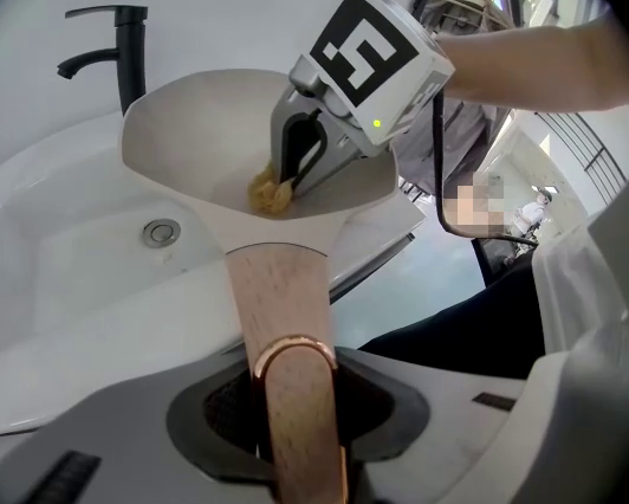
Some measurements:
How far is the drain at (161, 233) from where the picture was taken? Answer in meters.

0.219 m

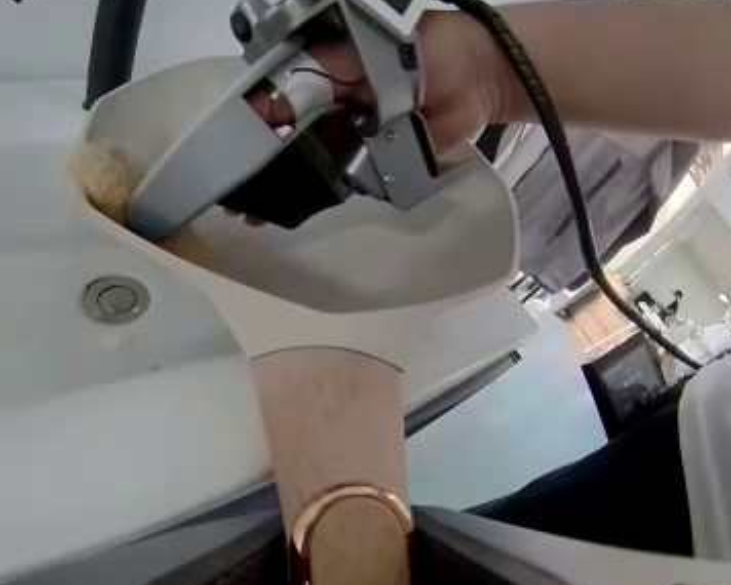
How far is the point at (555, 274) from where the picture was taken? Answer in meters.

0.659 m

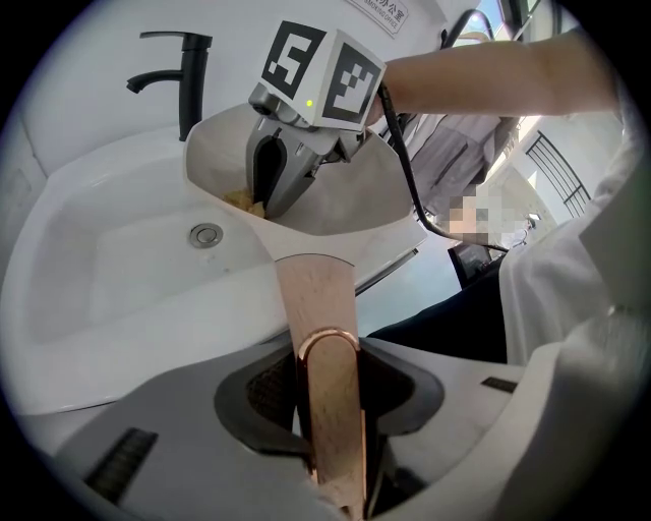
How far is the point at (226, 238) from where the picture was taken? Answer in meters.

0.247 m

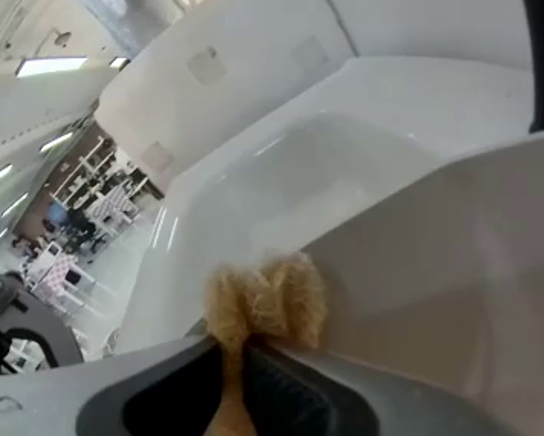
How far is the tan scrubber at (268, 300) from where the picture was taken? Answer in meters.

0.110 m

